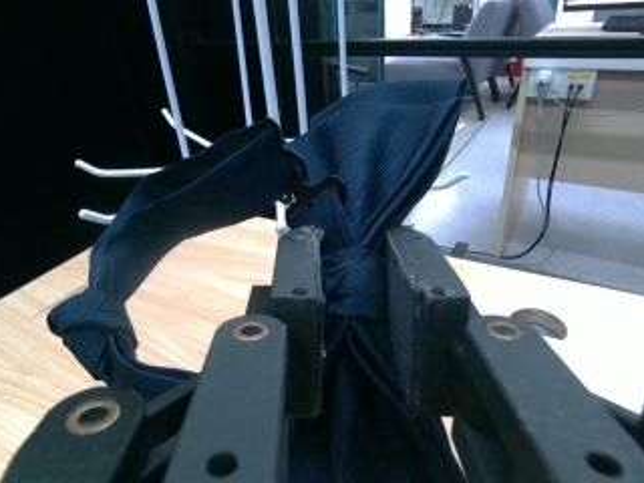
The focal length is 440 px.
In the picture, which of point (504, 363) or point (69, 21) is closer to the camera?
point (504, 363)

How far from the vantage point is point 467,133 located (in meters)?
2.790

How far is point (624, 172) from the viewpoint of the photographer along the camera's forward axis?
4.216 ft

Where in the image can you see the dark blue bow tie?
[365, 151]

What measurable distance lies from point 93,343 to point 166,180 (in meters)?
0.046

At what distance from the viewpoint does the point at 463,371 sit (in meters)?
0.073

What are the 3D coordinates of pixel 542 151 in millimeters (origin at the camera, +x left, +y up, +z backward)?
(-683, 278, -1358)

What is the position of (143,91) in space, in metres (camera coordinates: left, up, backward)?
(0.546, 0.460, -1.328)

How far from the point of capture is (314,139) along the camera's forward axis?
129 mm

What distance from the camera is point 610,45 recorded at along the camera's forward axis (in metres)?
0.992

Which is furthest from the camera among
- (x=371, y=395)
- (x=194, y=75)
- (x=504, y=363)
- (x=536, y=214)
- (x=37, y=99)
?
(x=536, y=214)

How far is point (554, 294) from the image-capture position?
442mm

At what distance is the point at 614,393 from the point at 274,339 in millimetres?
368

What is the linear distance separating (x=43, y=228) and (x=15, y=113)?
28.4cm

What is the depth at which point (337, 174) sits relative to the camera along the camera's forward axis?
0.122m

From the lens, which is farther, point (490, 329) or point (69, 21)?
point (69, 21)

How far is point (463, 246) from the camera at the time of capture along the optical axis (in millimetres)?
1687

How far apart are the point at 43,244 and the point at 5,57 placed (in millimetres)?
446
